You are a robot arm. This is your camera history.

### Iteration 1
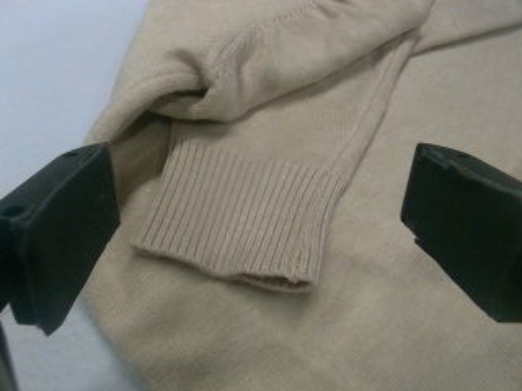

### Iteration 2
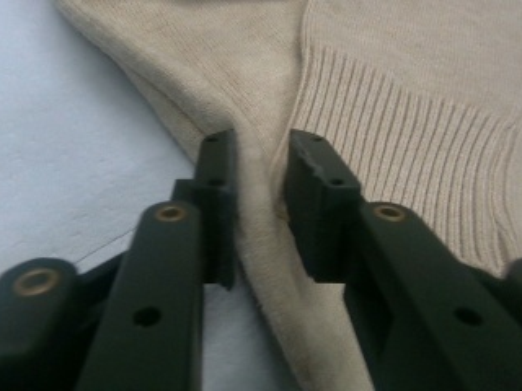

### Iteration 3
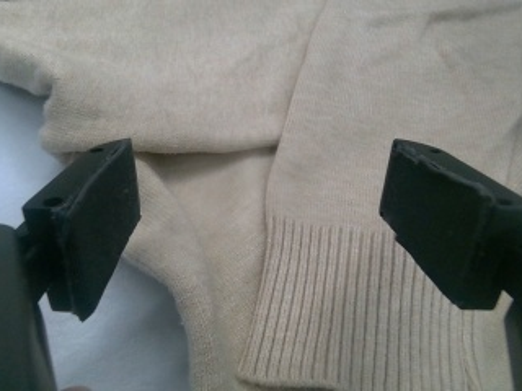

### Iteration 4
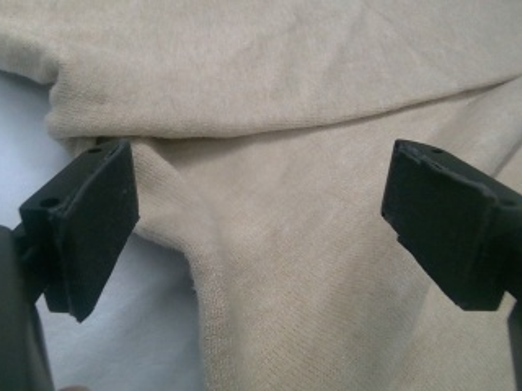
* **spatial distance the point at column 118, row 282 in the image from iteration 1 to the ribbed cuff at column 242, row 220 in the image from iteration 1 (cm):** 6
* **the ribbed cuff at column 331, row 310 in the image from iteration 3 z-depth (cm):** 14
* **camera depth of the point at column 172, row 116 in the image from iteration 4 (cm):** 15
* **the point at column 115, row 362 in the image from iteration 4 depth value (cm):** 11
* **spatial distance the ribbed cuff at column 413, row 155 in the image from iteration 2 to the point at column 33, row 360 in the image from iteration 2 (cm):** 12
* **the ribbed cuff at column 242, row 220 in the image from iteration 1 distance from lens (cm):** 16
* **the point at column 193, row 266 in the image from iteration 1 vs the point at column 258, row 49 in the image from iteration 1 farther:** point at column 258, row 49 in the image from iteration 1
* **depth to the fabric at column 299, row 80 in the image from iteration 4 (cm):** 19
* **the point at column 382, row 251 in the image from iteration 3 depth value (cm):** 14
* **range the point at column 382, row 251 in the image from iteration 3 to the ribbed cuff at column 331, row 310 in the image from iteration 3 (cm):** 3
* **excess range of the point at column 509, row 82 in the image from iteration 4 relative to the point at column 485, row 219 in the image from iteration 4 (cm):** 16
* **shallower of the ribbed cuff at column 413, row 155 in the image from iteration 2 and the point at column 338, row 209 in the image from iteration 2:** point at column 338, row 209 in the image from iteration 2
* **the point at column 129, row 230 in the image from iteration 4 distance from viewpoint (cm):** 10
